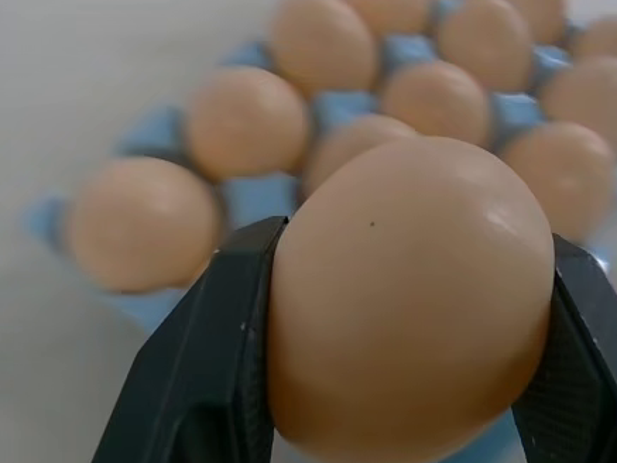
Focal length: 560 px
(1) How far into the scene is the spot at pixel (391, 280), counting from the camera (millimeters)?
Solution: 67 millimeters.
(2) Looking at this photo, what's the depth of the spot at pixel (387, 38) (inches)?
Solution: 8.5 inches.
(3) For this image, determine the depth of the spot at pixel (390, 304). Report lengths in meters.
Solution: 0.067 meters.
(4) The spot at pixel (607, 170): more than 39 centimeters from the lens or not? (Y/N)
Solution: N.
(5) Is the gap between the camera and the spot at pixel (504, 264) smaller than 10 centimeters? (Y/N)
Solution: Y.
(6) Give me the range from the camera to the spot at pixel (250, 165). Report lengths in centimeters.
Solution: 16.7 centimeters.
